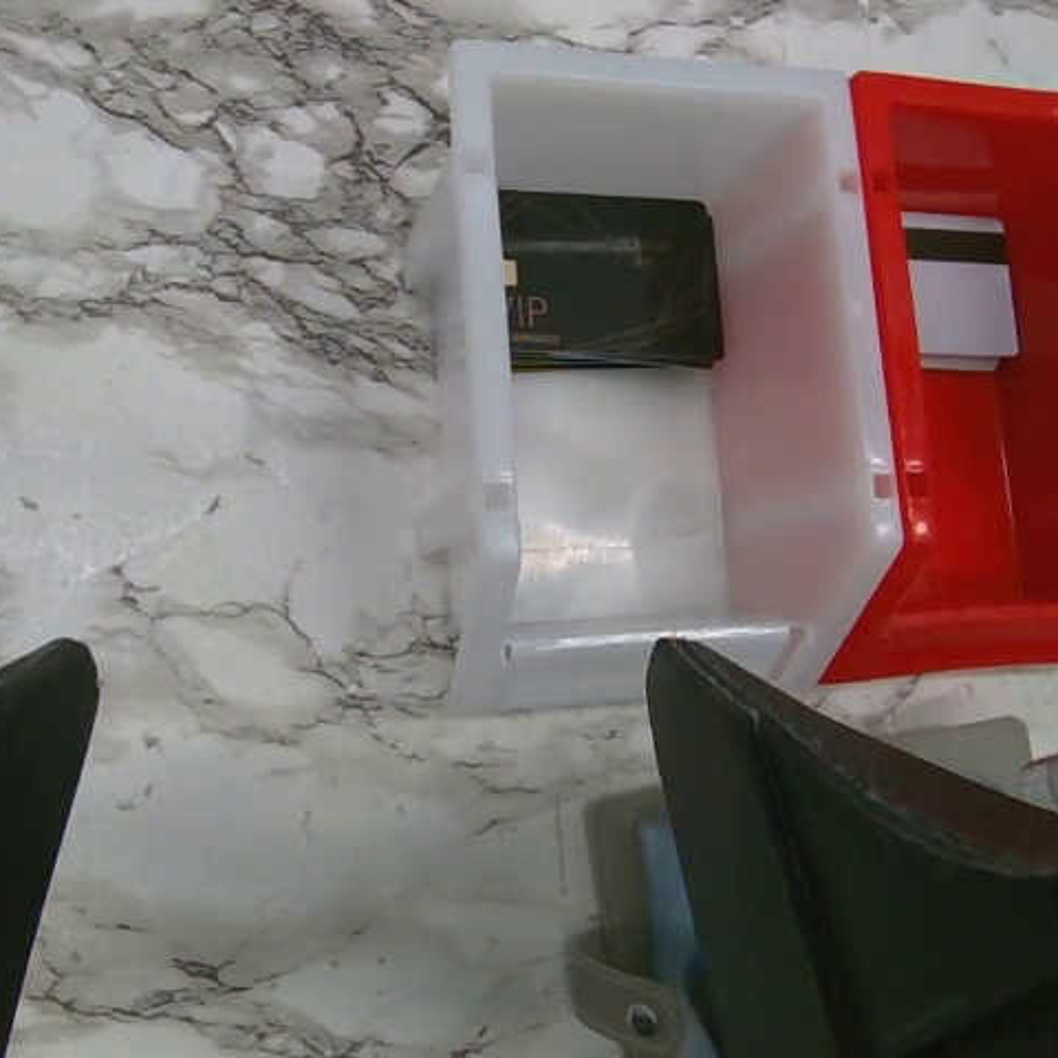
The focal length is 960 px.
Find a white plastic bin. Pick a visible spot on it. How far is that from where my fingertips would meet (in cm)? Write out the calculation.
Where the fingertips would meet: at (374, 661), depth ≈ 14.9 cm
White plastic bin: at (668, 505), depth ≈ 33.2 cm
Forward = object depth - fingertip depth = 33.2 - 14.9 = 18.3 cm
Right of the fingertips ≈ 9.3 cm
Down from the fingertips ≈ -3.1 cm
Total distance = sqrt(forward^2 + right^2 + down^2) = sqrt(18.3^2 + 9.3^2 + (-3.1)^2) = 20.8 cm
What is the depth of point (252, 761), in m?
0.295
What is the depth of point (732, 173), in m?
0.312
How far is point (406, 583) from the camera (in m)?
0.311
